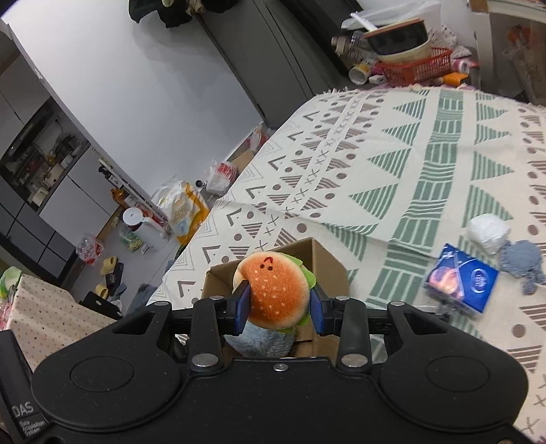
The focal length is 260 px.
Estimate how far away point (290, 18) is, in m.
0.571
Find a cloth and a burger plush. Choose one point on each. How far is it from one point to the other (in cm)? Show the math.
Cloth: pixel (385, 176), depth ≈ 37.0 cm
Burger plush: pixel (279, 279), depth ≈ 12.9 cm
Gap in the image plane ≈ 19.5 cm
Depth gap = 37.0 − 12.9 = 24.1 cm
Straight-line distance = √(gap in the image plane² + depth gap²) = √(19.5² + 24.1²) = 31.0 cm
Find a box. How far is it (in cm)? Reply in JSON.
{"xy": [330, 273], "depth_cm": 24.3}
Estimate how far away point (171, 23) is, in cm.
94.3
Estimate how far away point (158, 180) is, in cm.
126.8
